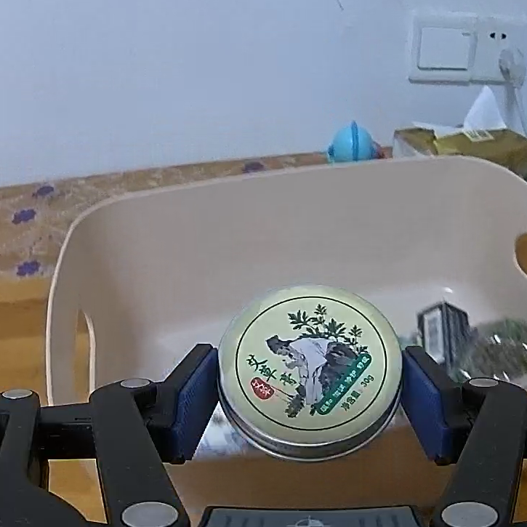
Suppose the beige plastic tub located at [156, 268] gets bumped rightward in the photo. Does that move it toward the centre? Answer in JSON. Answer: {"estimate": "yes"}
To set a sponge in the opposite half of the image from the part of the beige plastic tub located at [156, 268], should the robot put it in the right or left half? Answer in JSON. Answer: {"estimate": "right"}
